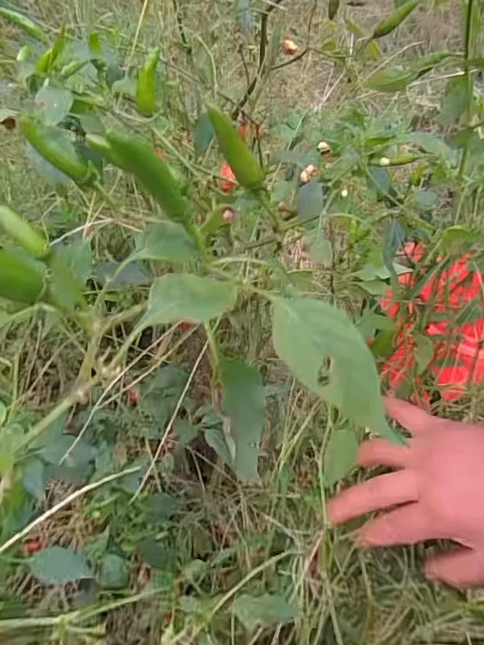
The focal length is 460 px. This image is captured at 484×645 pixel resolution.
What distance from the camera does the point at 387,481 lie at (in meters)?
0.370

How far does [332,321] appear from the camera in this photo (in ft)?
0.414

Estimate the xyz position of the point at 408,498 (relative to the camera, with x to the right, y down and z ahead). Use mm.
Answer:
(117, 114, 362)

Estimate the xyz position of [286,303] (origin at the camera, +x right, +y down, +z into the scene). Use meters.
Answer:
(0.012, -0.007, 0.127)

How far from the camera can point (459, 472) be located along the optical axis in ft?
1.127

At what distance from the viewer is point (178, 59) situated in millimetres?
578

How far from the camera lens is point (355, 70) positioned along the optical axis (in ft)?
1.246

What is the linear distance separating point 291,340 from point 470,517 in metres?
0.276

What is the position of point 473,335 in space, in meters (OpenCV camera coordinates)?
(0.200, 0.005, 0.406)

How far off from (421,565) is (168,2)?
2.003 feet

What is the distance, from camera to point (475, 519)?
333mm

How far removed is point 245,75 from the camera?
0.556 metres

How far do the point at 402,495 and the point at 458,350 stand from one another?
0.423 feet

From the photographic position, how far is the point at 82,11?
519 millimetres

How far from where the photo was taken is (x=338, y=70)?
0.389 m

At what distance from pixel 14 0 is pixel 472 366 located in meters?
0.559
